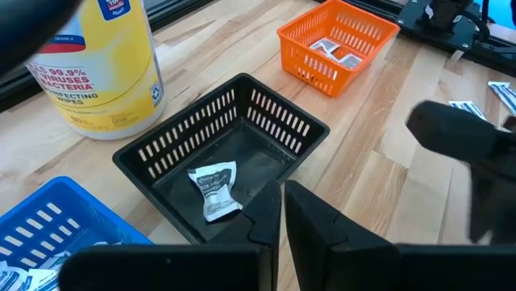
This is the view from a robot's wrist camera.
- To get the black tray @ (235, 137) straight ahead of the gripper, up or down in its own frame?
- down
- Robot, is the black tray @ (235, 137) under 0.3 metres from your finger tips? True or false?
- true
